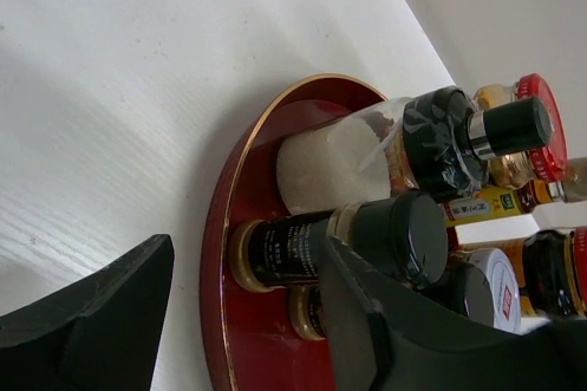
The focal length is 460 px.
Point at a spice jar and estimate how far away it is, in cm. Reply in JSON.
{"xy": [559, 264], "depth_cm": 30.1}
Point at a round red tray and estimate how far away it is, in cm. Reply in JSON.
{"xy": [271, 376], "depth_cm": 25.6}
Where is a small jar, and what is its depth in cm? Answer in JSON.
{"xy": [428, 143], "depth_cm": 21.9}
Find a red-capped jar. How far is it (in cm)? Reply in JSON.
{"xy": [512, 170], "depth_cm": 26.4}
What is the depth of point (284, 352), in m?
0.266
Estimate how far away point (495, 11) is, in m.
0.521
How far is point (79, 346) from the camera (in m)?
0.077
